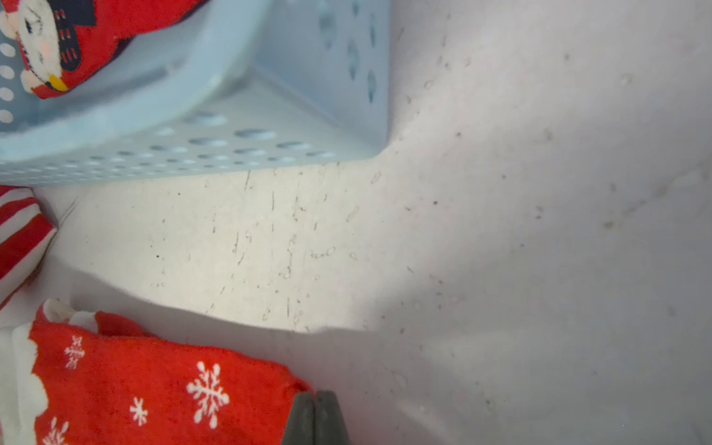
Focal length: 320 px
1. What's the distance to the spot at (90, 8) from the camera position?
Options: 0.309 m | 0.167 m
0.167 m
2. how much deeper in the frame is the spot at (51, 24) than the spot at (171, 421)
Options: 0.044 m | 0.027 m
0.044 m
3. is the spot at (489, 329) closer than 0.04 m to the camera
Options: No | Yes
No
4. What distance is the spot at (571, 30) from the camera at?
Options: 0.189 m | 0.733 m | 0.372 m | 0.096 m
0.096 m
